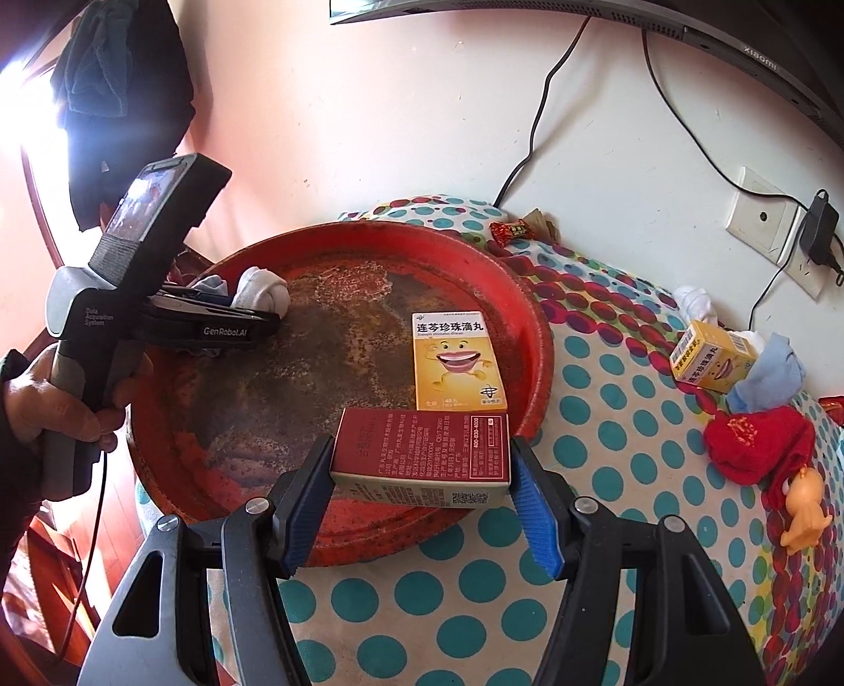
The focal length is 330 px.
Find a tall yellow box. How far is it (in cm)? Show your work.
Pixel: (458, 377)
Opposite edges: (414, 363), (495, 360)
Span in pixels = √((495 - 414)² + (363 - 360)²) = 81 px
Physical span ≈ 5.1 cm
Depth = focal length · physical span / span in pixels = 330 · 5.1 / 81 = 20.8 cm
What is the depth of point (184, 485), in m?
0.156
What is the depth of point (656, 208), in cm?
27.0
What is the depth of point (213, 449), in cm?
18.1
